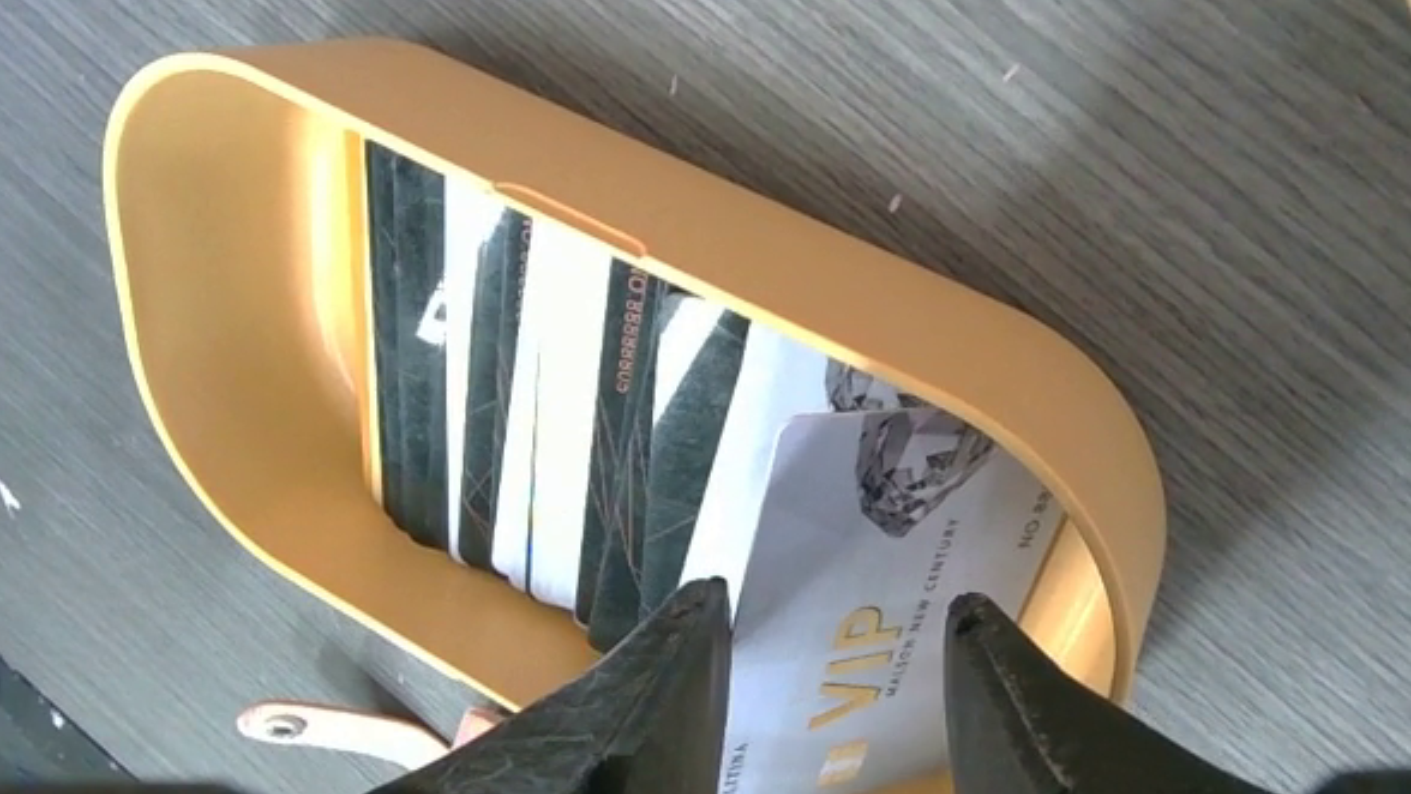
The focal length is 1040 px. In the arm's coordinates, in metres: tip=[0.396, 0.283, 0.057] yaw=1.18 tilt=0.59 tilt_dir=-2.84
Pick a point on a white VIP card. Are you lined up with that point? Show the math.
White VIP card: at (908, 521)
Going straight down, the gripper lands at: (864, 571)
Offset right in the image ~ 0.005 m
Offset up in the image ~ 0.006 m
Image right, in the arm's axes = (cos(yaw), sin(yaw)) = (cos(1.18), sin(1.18)) = (0.381, 0.925)
Image up, in the arm's axes = (-sin(yaw), cos(yaw)) = (-0.925, 0.381)
Move = offset right * image right + offset up * image up = 0.005 * (0.381, 0.925) + 0.006 * (-0.925, 0.381) = (-0.004, 0.007) m
New position = tip + move = (0.396, 0.283) + (-0.004, 0.007) = (0.392, 0.290) m
Length of the move = sqrt((-0.004)**2 + 0.007**2) = 0.008 m
Lined up (within 0.02 m)? 0.008 < 0.02, so yes
